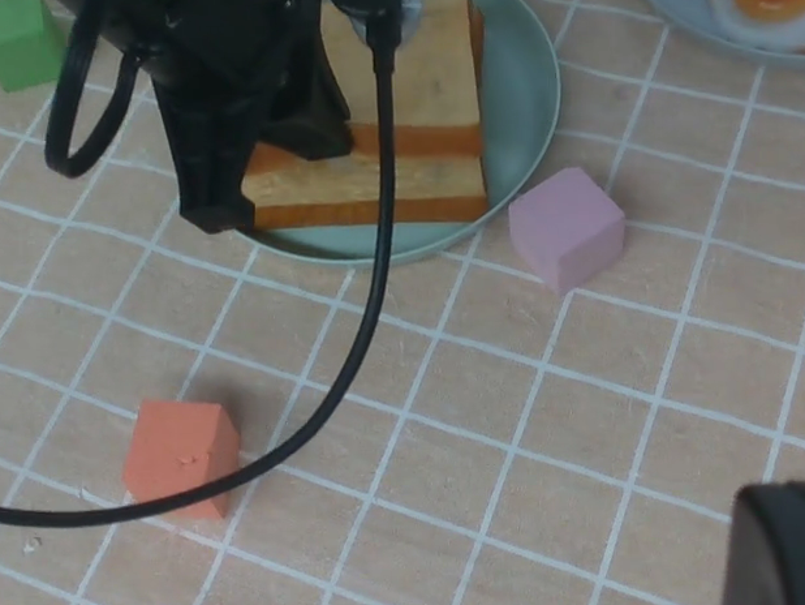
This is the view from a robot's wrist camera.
If the image is turned a quarter turn counterclockwise, does the green cube seen at (18, 33) end up lower or higher than the pink cube seen at (563, 215)?
Answer: lower
If a sideways scanning beam hits the pink cube seen at (563, 215) after the green cube seen at (18, 33), is it travelling toward the left or right?
Answer: right
With y measured downward from the top of the image, whose center has the lower y number, the green cube seen at (18, 33) or the pink cube seen at (563, 215)?
Answer: the green cube
